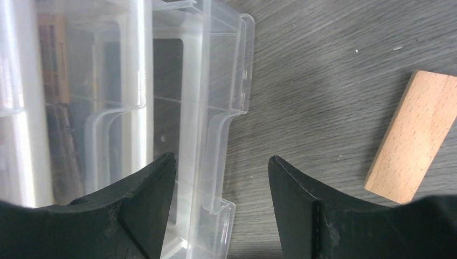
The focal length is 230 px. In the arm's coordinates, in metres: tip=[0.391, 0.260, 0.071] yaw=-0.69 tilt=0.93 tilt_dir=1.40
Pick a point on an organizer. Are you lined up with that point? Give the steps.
Organizer: pixel (126, 70)
Where the gripper would land if lowered straight down: (257, 148)
Offset right in the picture ≈ -0.053 m
Offset up in the picture ≈ 0.058 m
Picture right, in the arm's axes = (cos(yaw), sin(yaw)) = (cos(-0.69), sin(-0.69)) = (0.771, -0.637)
Picture up, in the arm's axes = (-sin(yaw), cos(yaw)) = (0.637, 0.771)
Move = offset right × picture right + offset up × picture up = -0.053 × (0.771, -0.637) + 0.058 × (0.637, 0.771) = (-0.004, 0.078) m
Goal = tip + move = (0.391, 0.260) + (-0.004, 0.078) = (0.387, 0.338) m
Length of the move = √((-0.004)² + 0.078²) = 0.078 m
Lined up (within 0.02 m)? 0.078 ≥ 0.02, so no
